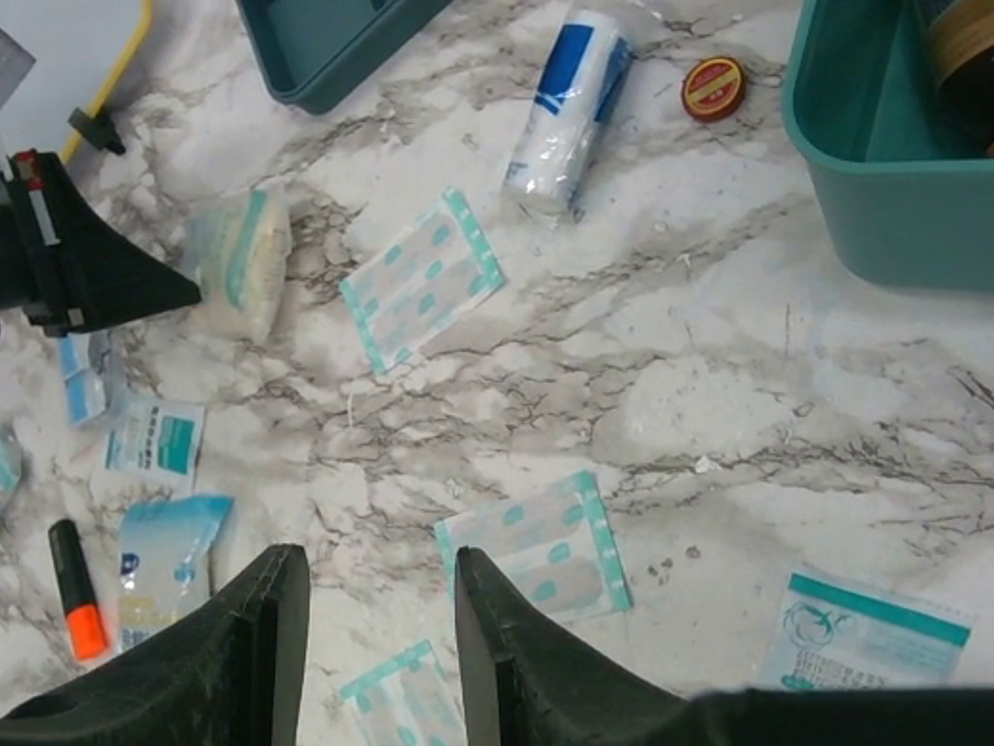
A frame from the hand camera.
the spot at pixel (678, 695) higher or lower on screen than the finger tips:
Lower.
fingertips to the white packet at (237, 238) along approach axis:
32.1 centimetres.
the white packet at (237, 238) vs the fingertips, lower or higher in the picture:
Higher.
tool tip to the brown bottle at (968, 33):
26.4 centimetres.
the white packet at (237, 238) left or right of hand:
Left.
